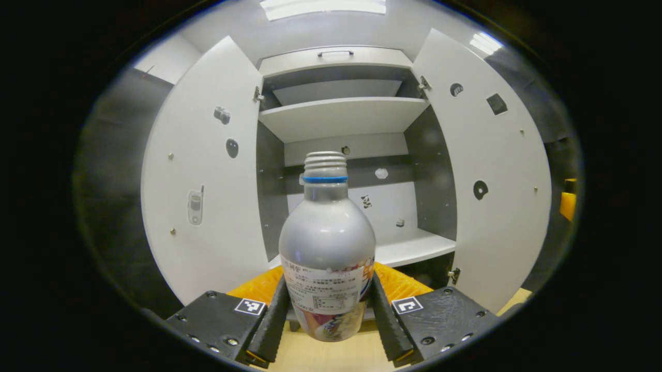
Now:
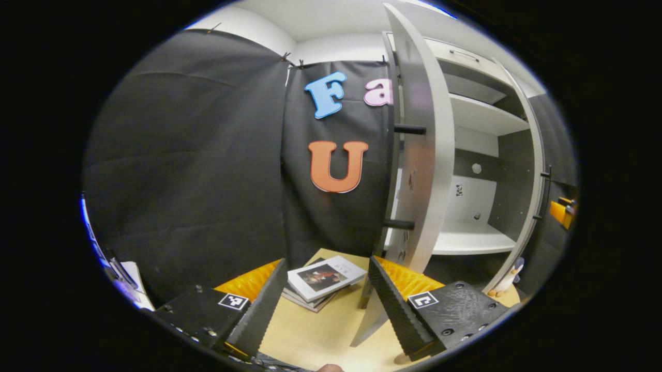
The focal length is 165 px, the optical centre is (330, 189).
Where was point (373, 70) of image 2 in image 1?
hidden
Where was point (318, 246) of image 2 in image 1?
hidden
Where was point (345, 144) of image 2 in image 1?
hidden
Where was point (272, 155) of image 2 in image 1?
hidden
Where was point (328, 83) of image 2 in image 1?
hidden
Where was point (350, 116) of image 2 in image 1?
hidden
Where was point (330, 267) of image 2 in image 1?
hidden
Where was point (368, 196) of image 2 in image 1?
hidden
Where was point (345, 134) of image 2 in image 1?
hidden
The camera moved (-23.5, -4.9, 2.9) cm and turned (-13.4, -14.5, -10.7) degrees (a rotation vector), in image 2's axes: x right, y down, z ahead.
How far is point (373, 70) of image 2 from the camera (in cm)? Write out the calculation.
In image 1: hidden, so can't triangulate
Depth ≈ 70.5 cm
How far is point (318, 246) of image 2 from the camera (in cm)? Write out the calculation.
In image 1: hidden, so can't triangulate
Depth ≈ 93.0 cm
